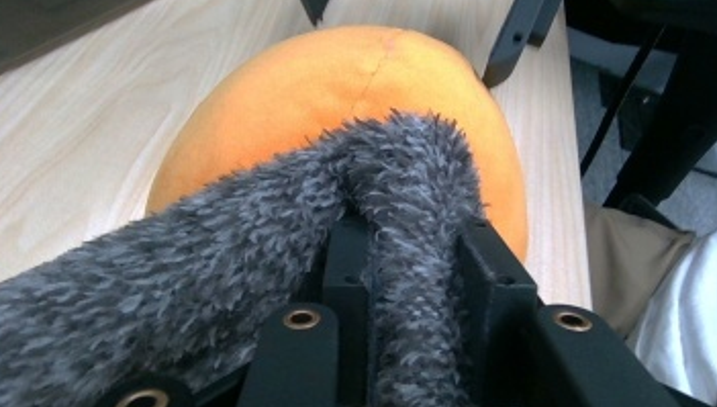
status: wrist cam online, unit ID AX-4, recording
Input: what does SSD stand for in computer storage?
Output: solid-state drive
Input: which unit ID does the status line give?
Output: The unit ID is AX-4.
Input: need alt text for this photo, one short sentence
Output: Black gripper jaws hold a fuzzy grey material in front of a round orange object.
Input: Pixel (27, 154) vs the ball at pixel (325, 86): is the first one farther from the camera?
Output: Yes.
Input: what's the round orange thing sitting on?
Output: on a light wood-look tabletop
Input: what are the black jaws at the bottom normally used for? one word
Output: Grasping
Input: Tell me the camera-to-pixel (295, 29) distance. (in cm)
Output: Roughly 29.0 centimeters.
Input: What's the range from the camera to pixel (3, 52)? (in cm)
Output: Roughly 23.8 centimeters.
